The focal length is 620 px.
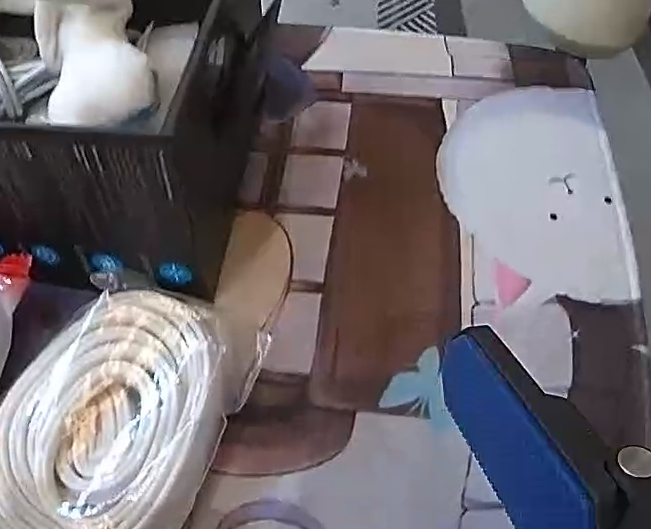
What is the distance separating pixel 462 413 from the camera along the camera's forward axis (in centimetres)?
11.4

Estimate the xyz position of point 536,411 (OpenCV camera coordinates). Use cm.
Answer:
(3.3, 2.3, 9.1)

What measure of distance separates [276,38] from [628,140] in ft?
0.557

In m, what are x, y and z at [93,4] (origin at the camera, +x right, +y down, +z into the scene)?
(-0.074, -0.084, 0.177)

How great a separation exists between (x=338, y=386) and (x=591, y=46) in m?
0.206

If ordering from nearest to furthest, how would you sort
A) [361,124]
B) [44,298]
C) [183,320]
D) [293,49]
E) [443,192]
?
[183,320]
[44,298]
[443,192]
[361,124]
[293,49]

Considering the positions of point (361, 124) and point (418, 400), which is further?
point (361, 124)

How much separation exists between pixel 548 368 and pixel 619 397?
0.086ft

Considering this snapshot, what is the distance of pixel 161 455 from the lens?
0.143 meters

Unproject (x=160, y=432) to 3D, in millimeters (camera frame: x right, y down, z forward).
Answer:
(-40, 43, 147)

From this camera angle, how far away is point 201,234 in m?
0.168

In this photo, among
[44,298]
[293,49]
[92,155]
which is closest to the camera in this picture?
[92,155]

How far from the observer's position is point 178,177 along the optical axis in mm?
142

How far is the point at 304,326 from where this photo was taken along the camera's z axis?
189mm

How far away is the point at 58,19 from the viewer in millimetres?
180

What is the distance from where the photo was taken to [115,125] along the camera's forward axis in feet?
0.548

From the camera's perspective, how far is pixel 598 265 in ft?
0.666

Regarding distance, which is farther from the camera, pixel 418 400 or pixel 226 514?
pixel 418 400

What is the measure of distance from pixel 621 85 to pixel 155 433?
0.817 feet

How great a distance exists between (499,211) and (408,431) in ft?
0.291

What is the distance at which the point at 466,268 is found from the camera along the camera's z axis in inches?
7.96

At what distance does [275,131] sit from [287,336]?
0.091 m

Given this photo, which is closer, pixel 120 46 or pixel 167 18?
pixel 120 46
